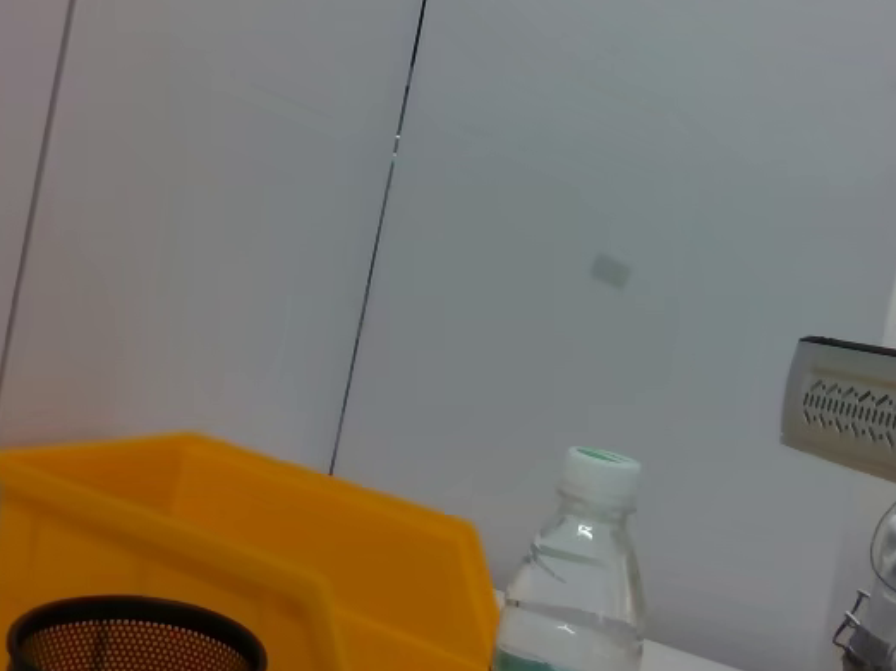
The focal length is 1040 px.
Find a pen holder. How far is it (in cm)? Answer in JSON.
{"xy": [138, 651], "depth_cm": 37.6}
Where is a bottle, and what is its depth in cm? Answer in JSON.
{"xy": [574, 579], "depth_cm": 41.8}
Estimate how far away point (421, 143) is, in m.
0.867
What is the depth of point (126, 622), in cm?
37.7
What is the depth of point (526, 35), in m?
0.843
